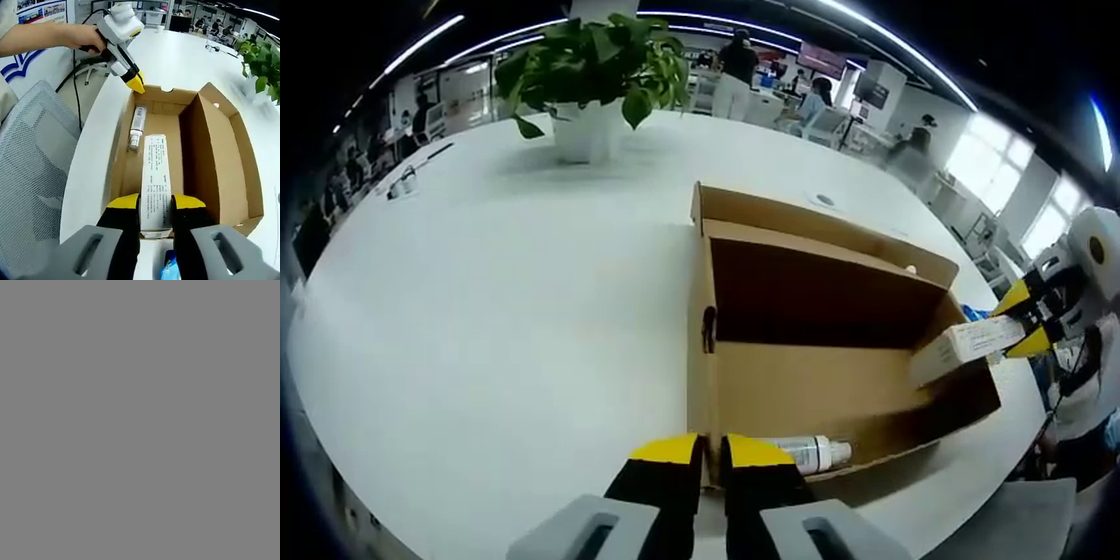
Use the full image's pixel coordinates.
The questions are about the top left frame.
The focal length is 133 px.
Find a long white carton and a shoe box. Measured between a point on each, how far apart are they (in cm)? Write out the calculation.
Long white carton: pixel (156, 182), depth ≈ 11.6 cm
Shoe box: pixel (225, 158), depth ≈ 22.8 cm
Difference in the image plane ≈ 13.3 cm
Depth difference = 22.8 − 11.6 = 11.2 cm
Distance = √(difference in the image plane² + depth difference²) = √(13.3² + 11.2²) = 17.4 cm
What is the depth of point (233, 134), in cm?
32.4
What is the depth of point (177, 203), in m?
0.092
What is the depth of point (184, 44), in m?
0.825
